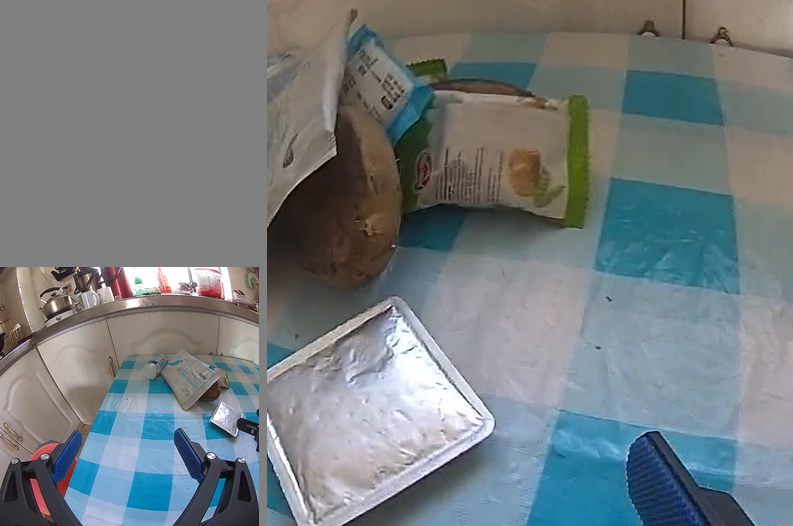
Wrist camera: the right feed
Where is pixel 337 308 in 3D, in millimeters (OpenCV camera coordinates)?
(-71, 17, 182)

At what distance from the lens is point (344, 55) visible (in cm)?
19.8

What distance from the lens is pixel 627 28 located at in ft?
1.104

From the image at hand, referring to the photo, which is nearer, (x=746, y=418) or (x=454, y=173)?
(x=746, y=418)

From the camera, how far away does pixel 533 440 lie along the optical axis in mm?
144

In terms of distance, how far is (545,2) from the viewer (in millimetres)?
333

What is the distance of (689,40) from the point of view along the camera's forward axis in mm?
331

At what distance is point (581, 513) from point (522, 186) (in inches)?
4.70

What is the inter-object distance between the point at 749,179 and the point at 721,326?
0.086 m

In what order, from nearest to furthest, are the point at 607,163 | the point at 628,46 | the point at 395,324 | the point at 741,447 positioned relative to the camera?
the point at 741,447 < the point at 395,324 < the point at 607,163 < the point at 628,46

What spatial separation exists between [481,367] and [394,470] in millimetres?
45

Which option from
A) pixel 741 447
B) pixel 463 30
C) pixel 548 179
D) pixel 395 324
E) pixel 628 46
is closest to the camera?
pixel 741 447

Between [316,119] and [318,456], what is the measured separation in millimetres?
112

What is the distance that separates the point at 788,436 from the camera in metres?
0.137

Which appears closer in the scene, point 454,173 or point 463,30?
point 454,173

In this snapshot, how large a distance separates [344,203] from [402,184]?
0.041 meters

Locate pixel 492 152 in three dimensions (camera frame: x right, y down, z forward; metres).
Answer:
(-0.014, -0.043, 0.196)

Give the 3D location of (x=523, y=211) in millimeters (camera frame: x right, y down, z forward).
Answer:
(-2, -20, 201)

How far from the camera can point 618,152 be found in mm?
236

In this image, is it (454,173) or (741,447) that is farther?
(454,173)

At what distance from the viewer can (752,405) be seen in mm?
146

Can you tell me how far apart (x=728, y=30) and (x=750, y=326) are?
0.247m

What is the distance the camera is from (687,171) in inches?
8.85
